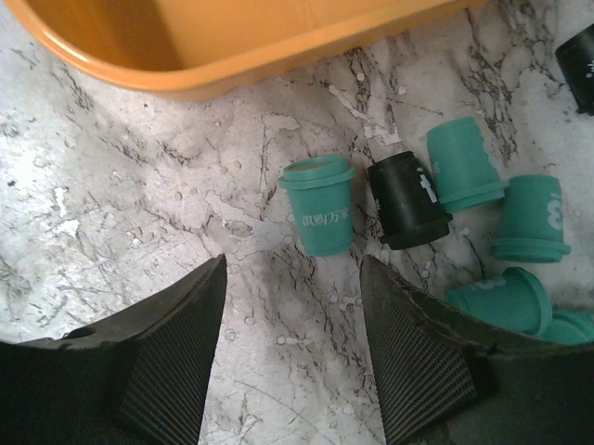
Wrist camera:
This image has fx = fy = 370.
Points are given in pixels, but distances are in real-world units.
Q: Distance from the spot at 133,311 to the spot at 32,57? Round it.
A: Around 15 centimetres.
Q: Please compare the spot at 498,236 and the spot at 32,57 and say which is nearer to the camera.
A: The spot at 32,57.
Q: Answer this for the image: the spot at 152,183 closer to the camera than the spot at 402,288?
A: Nope.
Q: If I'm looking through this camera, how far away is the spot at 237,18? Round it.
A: Around 18 centimetres.
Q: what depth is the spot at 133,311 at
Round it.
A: Around 9 centimetres.
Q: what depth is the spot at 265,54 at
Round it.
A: Around 9 centimetres.
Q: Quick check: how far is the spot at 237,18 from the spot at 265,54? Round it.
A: Around 10 centimetres.
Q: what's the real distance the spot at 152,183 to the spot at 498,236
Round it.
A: Around 18 centimetres.
